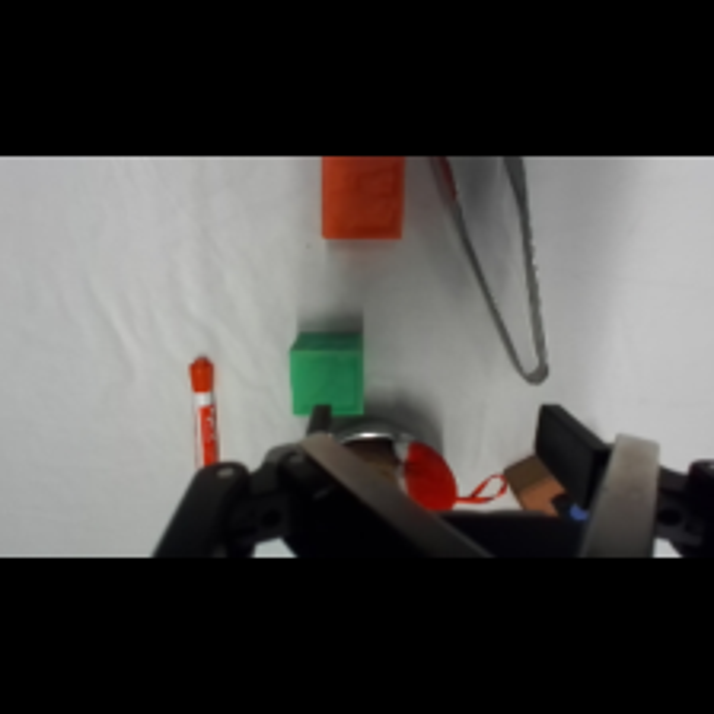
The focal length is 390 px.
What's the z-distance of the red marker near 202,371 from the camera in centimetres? 34.1
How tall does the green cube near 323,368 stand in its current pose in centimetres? 5.2
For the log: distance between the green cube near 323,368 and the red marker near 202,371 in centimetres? 12.0
